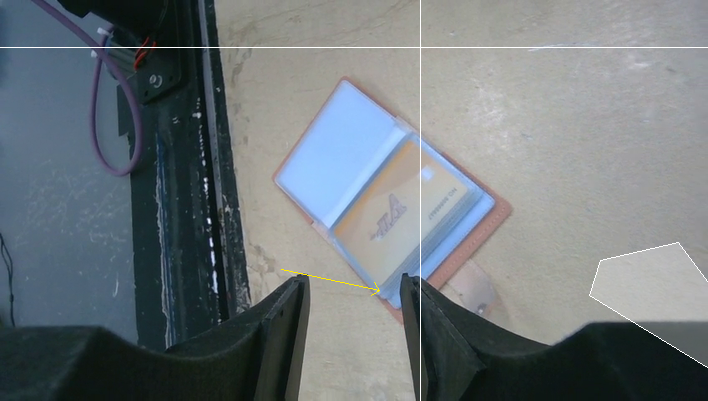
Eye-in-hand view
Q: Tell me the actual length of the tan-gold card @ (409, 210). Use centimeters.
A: Estimated 8.5 centimetres.
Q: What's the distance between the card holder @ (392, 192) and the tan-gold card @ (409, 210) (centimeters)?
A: Roughly 1.7 centimetres.
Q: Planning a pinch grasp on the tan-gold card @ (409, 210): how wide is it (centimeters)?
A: It's about 5.7 centimetres across.
